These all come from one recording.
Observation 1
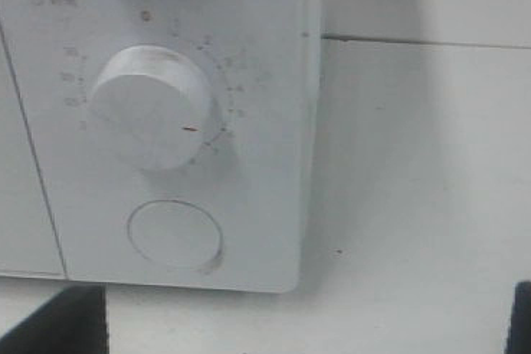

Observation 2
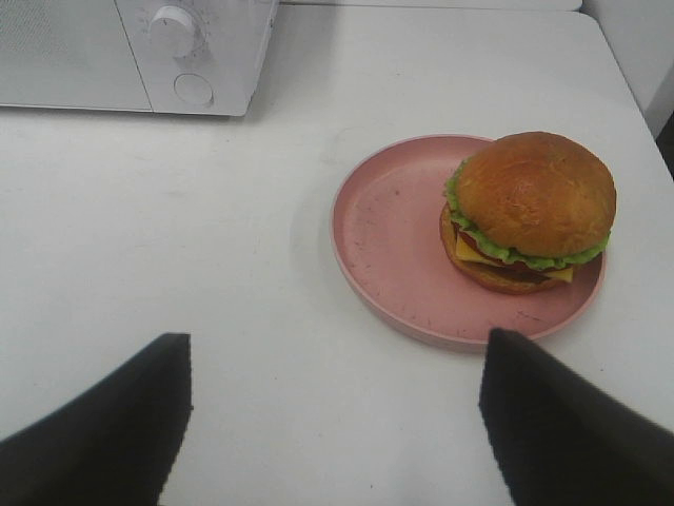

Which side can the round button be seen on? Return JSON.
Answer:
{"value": "left"}
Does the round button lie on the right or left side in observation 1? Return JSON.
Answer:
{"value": "left"}
